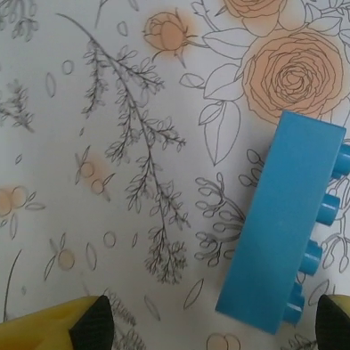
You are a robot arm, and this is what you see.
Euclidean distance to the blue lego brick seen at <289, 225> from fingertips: 3.2 centimeters
